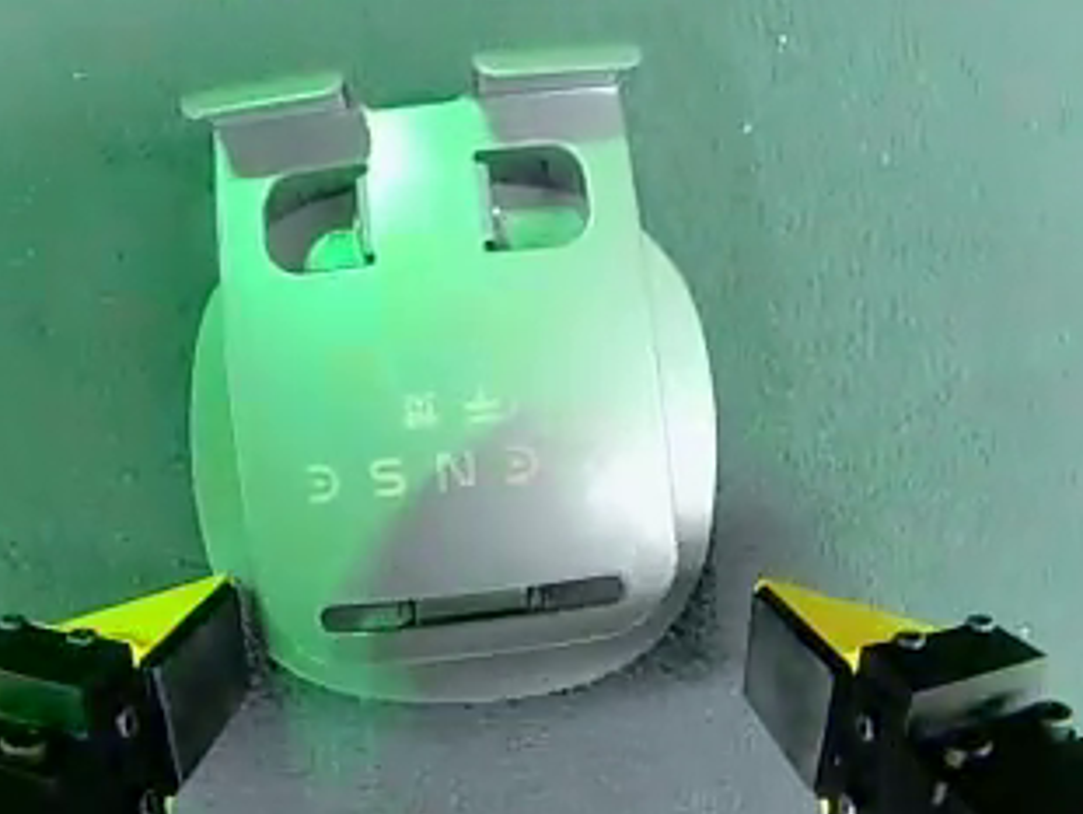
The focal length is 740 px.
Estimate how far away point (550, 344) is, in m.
0.097
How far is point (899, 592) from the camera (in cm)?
11.5
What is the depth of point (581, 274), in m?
0.098
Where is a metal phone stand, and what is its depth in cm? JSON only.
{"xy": [448, 434], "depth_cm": 9.5}
